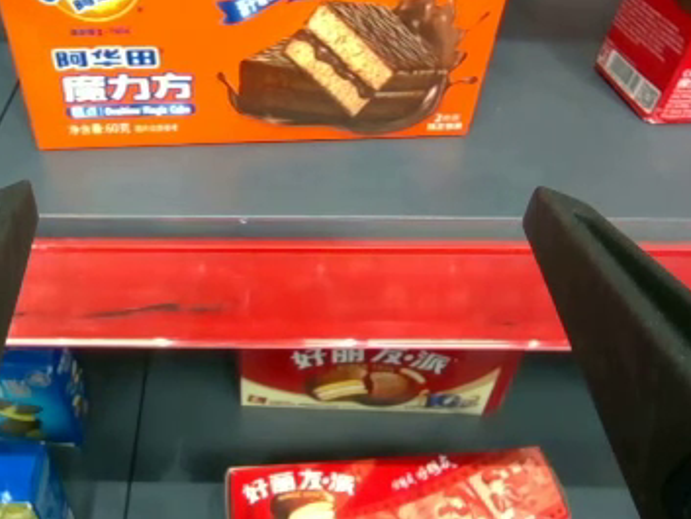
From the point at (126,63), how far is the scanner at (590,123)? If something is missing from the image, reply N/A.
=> N/A
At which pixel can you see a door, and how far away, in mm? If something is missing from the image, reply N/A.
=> N/A
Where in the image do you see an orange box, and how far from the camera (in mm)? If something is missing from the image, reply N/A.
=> (251,0), 215 mm
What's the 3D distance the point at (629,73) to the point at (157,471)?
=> 499 mm.
